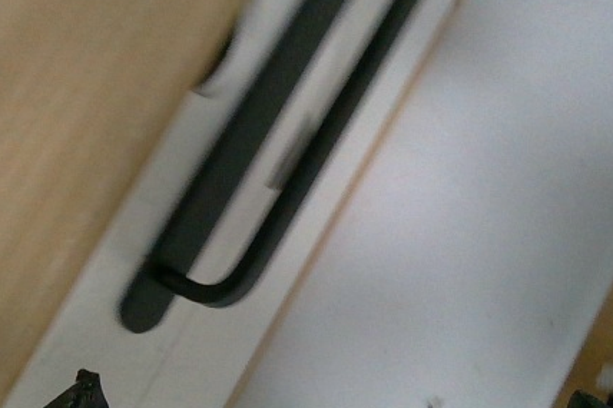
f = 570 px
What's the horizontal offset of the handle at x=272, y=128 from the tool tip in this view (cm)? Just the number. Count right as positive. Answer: -0.8
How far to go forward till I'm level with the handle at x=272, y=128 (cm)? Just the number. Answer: 12.4
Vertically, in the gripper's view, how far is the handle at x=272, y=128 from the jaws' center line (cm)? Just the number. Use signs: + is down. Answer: -1.0
